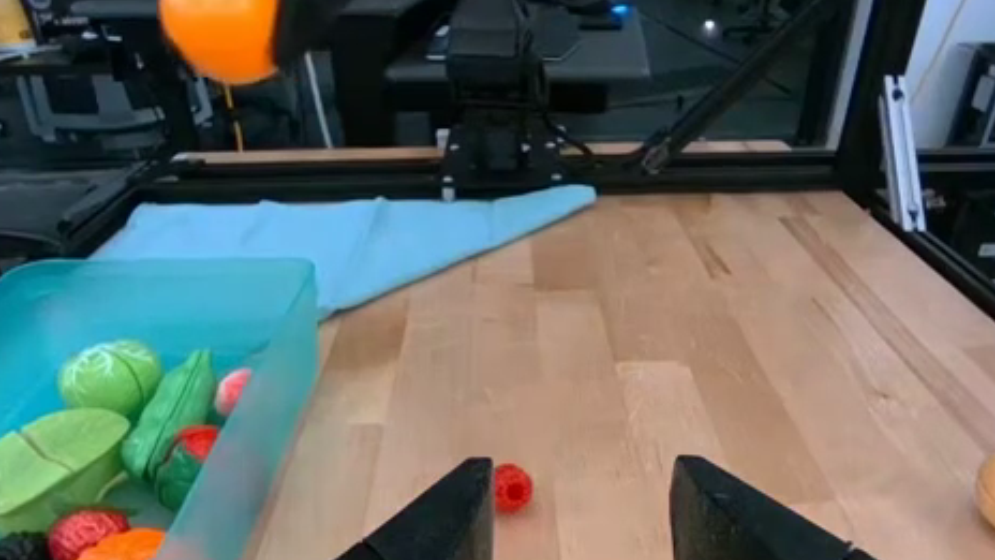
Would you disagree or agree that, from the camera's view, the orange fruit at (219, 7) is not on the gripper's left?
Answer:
Disagree.
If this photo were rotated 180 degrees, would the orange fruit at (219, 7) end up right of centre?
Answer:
Yes.
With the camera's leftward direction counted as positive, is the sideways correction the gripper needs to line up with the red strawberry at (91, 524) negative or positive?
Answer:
Positive.
